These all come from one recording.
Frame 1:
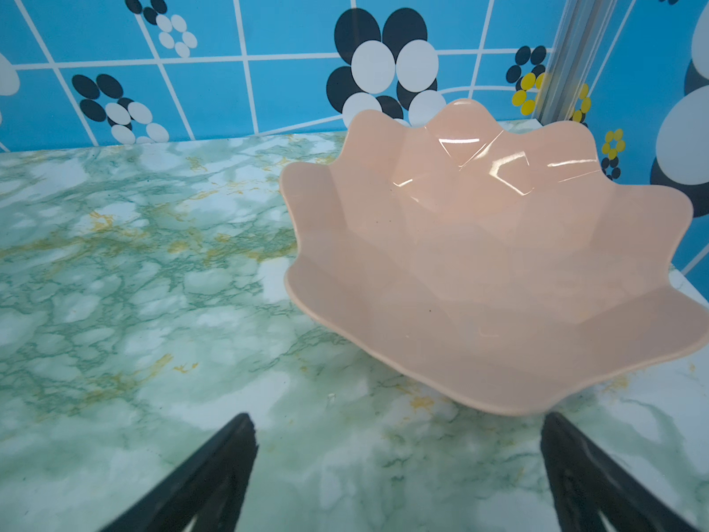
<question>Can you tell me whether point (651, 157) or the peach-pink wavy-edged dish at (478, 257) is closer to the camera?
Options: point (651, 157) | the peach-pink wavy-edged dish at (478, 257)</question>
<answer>the peach-pink wavy-edged dish at (478, 257)</answer>
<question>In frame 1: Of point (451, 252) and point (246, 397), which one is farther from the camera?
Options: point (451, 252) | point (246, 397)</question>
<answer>point (451, 252)</answer>
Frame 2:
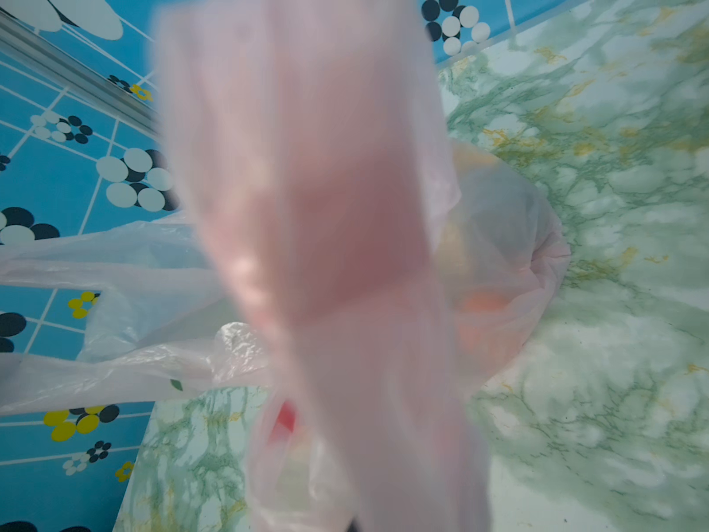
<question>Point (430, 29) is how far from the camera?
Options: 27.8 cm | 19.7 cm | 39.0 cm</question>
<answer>39.0 cm</answer>
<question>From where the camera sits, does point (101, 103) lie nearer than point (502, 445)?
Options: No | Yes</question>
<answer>No</answer>
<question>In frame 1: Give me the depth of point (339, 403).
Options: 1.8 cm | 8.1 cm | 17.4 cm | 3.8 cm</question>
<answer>17.4 cm</answer>
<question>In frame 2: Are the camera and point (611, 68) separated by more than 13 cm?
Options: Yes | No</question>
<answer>Yes</answer>
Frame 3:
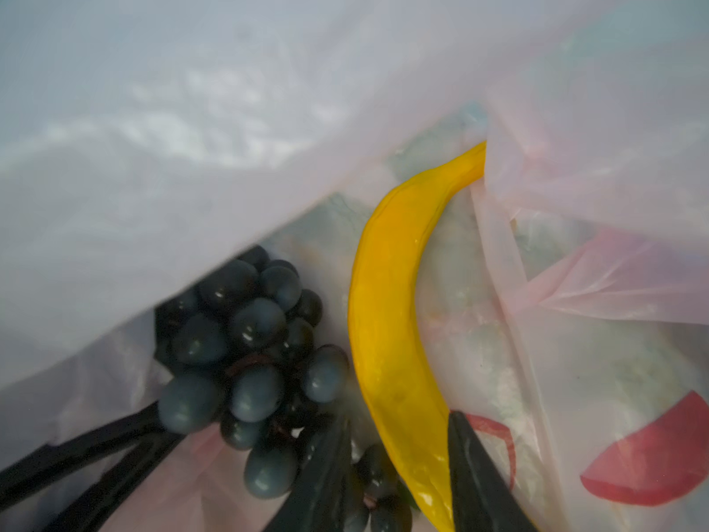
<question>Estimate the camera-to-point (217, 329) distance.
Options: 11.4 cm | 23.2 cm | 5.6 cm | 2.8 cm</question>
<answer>11.4 cm</answer>
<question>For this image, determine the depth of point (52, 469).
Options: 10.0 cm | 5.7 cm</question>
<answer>10.0 cm</answer>
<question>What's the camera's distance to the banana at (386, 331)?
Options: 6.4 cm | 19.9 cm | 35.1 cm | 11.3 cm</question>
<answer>11.3 cm</answer>
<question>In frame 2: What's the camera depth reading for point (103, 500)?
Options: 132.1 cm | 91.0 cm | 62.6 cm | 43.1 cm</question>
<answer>62.6 cm</answer>
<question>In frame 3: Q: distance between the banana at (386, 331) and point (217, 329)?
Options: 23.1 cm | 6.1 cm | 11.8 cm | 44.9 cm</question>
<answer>6.1 cm</answer>
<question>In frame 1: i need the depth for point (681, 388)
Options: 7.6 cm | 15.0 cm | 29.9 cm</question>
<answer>15.0 cm</answer>
